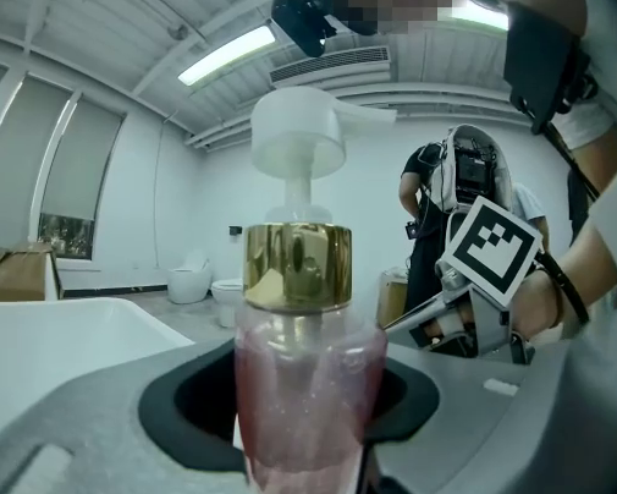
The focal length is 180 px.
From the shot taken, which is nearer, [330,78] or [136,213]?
[330,78]

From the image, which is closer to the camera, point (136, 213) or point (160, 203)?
point (136, 213)

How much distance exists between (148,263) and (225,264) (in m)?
1.266

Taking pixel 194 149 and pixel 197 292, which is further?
pixel 194 149

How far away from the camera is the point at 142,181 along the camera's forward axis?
2085 mm

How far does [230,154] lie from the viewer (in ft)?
9.403

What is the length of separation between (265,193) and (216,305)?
1731 mm

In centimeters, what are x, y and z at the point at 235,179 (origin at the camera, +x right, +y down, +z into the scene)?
(-118.6, -112.3, 277.2)

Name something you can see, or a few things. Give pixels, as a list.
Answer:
- bottle (301, 389)
- gold collar (296, 265)

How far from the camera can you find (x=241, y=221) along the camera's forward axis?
2653 millimetres

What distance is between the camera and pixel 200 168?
10.060 ft

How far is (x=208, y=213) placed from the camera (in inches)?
113.90

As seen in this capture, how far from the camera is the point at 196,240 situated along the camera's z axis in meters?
2.941

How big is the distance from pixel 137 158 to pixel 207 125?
140.4cm

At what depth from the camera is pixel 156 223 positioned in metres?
2.380

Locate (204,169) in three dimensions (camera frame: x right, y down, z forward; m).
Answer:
(-1.959, -1.504, 3.046)

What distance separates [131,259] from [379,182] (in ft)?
11.732

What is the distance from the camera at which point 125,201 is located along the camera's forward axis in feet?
6.158
